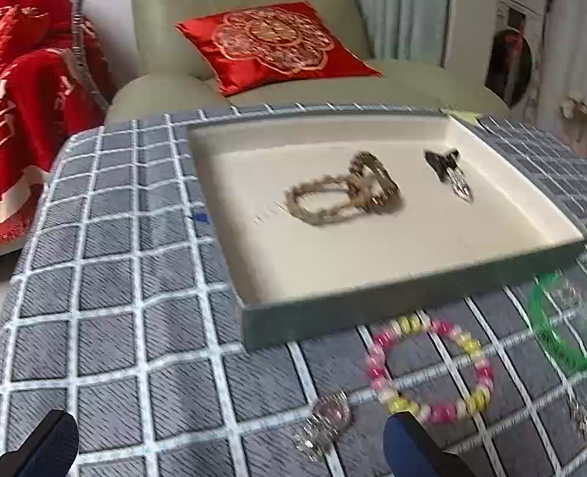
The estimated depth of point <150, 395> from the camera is 15.1 centimeters.
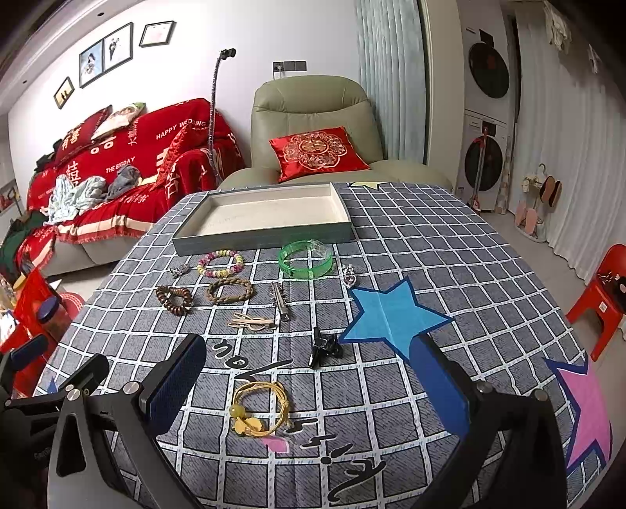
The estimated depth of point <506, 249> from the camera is 33.1 centimeters.
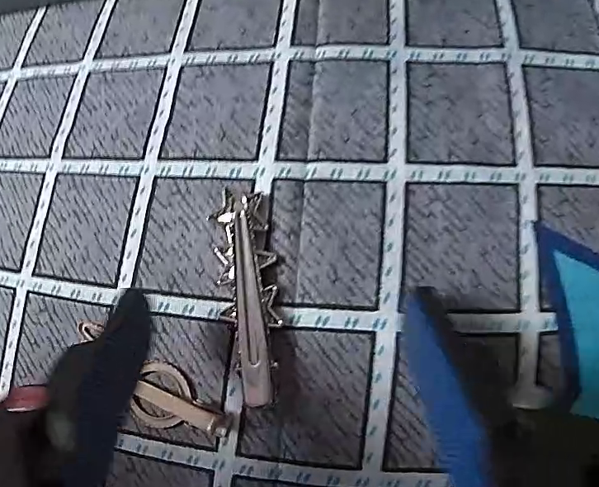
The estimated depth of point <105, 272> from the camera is 15.0 centimeters.
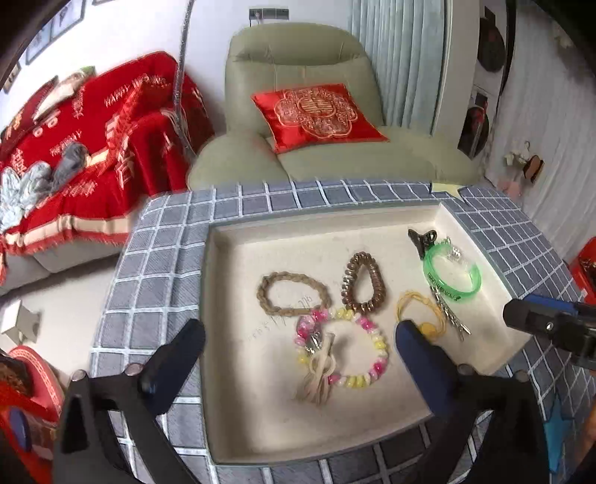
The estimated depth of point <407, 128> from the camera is 95.5 centimeters.
